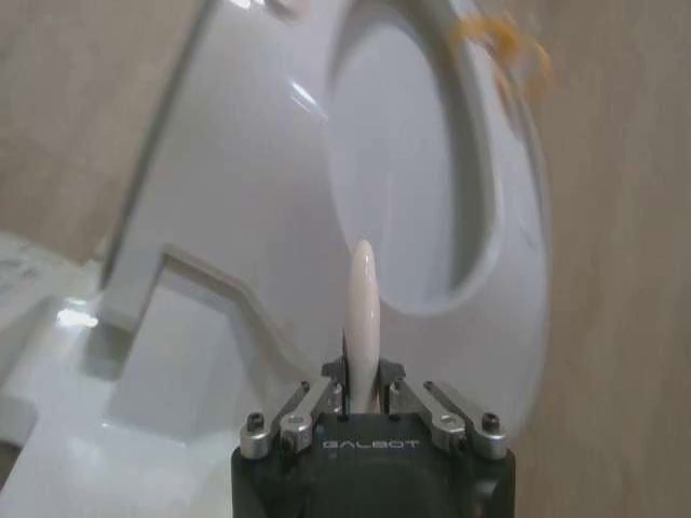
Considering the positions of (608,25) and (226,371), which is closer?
(226,371)

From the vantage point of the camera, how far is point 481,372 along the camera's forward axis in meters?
0.34

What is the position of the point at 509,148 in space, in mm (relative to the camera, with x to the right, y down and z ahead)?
(183, -100, 398)

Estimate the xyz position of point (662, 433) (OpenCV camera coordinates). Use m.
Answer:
(0.436, 0.176, 0.482)

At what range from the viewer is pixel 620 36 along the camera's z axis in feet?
2.41

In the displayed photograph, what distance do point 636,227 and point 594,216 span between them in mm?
75

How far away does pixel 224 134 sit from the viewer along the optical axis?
8.98 inches

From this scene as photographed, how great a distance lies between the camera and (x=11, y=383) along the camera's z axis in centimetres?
20.0

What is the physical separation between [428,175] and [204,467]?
1.014 ft

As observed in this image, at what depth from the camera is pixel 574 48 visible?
82.4cm

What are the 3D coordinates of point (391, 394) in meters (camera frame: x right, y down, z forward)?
(0.020, 0.047, 0.170)

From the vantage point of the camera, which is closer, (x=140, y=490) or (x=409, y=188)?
(x=140, y=490)

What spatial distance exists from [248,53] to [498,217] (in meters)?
0.26

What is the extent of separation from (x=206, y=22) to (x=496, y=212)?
282 millimetres

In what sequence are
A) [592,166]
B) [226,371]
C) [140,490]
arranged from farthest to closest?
[592,166]
[226,371]
[140,490]

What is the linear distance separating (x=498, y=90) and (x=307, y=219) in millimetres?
302

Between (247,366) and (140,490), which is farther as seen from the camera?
(247,366)

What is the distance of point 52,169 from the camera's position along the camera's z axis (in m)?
0.46

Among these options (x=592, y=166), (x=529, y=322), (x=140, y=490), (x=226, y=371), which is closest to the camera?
(x=140, y=490)

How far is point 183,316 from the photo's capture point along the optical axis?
0.769 feet

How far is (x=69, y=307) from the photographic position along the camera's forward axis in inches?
8.48

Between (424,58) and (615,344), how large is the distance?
0.47 meters

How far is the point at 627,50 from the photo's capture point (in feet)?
2.33
